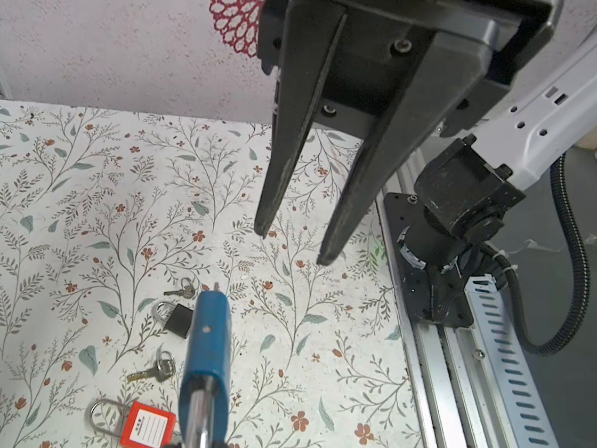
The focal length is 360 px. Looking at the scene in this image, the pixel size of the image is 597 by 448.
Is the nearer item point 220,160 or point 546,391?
point 546,391

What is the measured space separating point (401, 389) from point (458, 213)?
0.18 m

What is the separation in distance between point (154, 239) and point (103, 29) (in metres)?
0.39

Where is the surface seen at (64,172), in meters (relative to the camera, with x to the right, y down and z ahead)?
(-0.369, -0.081, 0.504)

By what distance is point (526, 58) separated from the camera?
162 millimetres

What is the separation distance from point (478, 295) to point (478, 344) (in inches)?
2.68

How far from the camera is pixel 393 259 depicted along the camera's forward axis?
1.755ft

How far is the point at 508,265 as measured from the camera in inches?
21.88

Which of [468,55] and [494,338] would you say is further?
[494,338]

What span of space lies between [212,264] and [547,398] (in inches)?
15.19

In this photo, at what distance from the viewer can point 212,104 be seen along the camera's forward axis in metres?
0.71

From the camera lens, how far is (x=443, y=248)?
495mm

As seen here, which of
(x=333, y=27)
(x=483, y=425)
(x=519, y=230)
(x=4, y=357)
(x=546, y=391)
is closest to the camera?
(x=333, y=27)

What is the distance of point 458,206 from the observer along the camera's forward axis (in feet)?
1.43

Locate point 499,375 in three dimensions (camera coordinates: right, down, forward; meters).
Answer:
(0.208, 0.157, 0.459)

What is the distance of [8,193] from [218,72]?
41.5 cm

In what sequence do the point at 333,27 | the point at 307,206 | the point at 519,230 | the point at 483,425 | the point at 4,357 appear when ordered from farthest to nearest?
the point at 519,230 > the point at 307,206 > the point at 483,425 > the point at 4,357 > the point at 333,27

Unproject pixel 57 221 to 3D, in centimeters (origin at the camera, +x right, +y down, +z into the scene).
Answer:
(-34.1, -0.6, 44.3)

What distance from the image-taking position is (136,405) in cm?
31.2

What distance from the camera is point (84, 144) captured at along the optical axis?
0.55 metres

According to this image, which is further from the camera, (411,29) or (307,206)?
(307,206)

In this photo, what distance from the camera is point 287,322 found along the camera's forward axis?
1.425 feet

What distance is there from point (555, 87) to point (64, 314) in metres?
0.53
